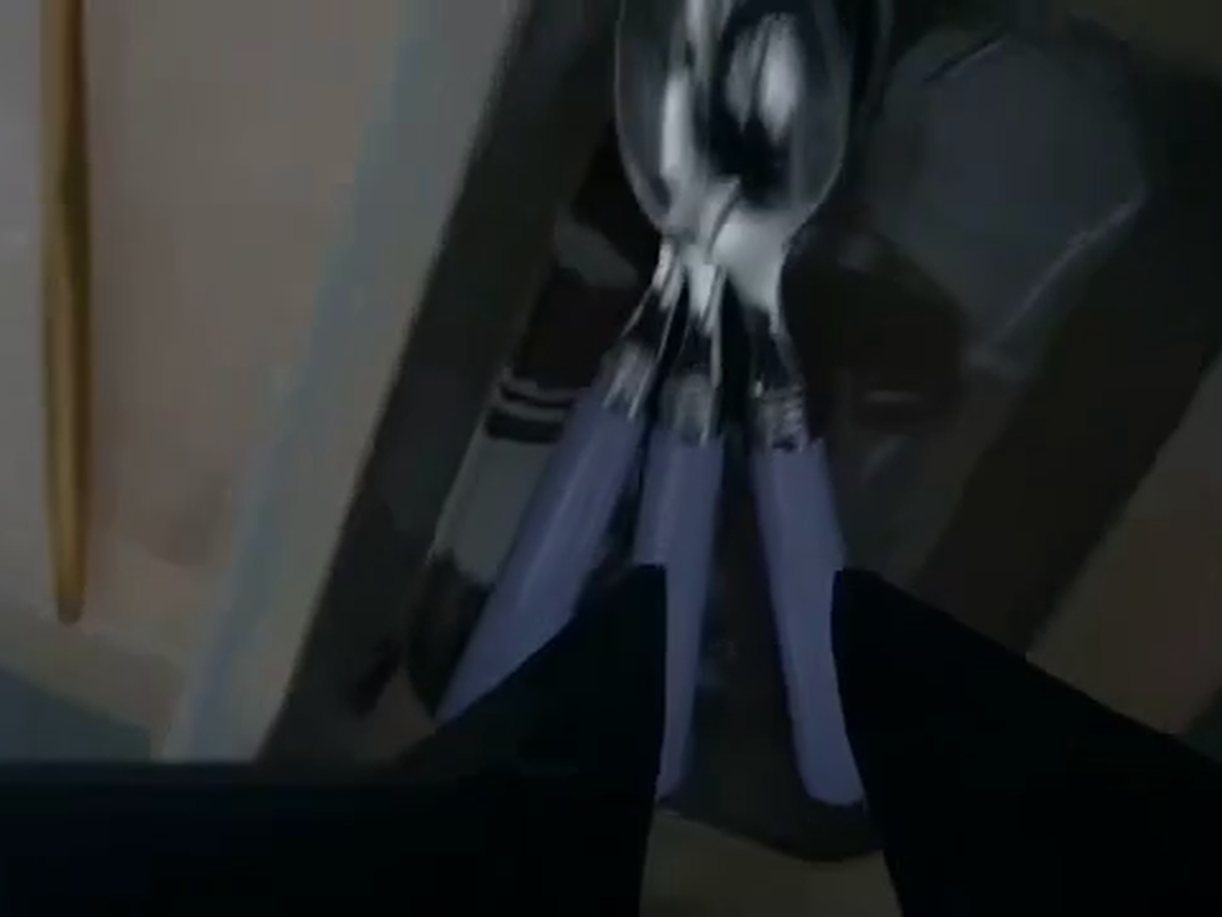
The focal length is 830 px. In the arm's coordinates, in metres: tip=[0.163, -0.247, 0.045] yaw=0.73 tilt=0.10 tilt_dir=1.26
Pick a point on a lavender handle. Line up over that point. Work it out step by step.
Lavender handle: pixel (790, 469)
Going straight down, the gripper lands at: (710, 472)
Offset right in the image ≈ 0.010 m
Offset up in the image ≈ 0.008 m
Image right, in the arm's axes = (cos(yaw), sin(yaw)) = (cos(0.73), sin(0.73)) = (0.745, 0.667)
Image up, in the arm's axes = (-sin(yaw), cos(yaw)) = (-0.667, 0.745)
Move = offset right × image right + offset up × image up = 0.010 × (0.745, 0.667) + 0.008 × (-0.667, 0.745) = (0.002, 0.013) m
Goal = tip + move = (0.163, -0.247) + (0.002, 0.013) = (0.165, -0.234) m
Distance to move = √(0.002² + 0.013²) = 0.013 m
Lined up already (within 0.02 m)? 0.013 < 0.02, so yes
